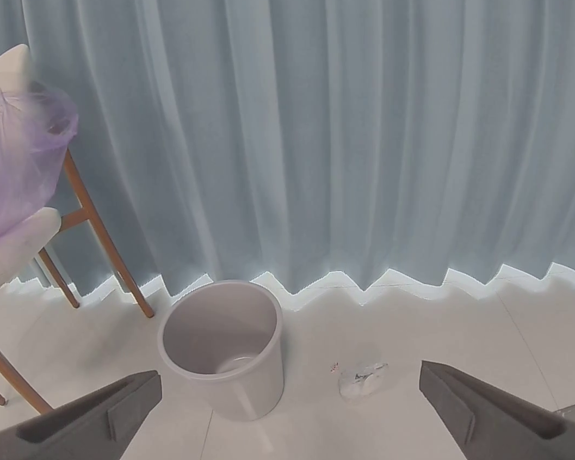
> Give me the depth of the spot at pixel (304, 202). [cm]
Roughly 73.4 cm from the viewpoint.
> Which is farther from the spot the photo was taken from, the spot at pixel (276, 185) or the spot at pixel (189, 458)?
The spot at pixel (276, 185) is the more distant one.
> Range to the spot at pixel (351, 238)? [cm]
Approximately 77.1 cm.
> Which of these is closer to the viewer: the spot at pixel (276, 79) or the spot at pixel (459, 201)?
The spot at pixel (276, 79), I think.
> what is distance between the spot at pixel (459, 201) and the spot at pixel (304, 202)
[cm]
Around 40.5 cm, point to point.
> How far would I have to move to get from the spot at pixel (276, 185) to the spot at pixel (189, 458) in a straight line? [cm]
Looks like 62.3 cm.
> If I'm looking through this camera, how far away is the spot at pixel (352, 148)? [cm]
It's roughly 63.4 cm from the lens.
